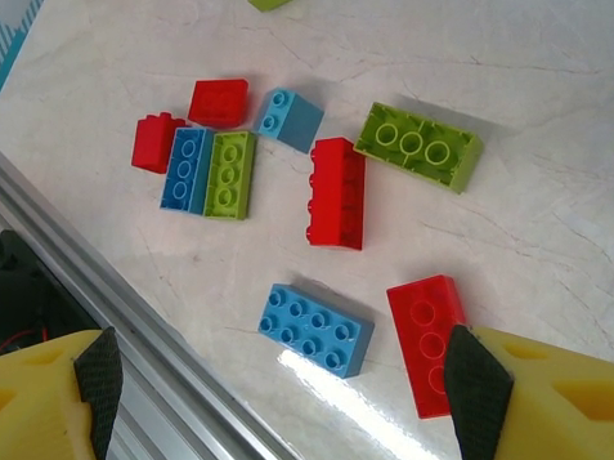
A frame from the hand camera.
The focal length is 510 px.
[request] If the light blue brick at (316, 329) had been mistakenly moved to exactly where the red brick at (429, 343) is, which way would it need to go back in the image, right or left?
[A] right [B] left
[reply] B
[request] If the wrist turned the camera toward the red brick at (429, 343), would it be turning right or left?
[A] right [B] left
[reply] A
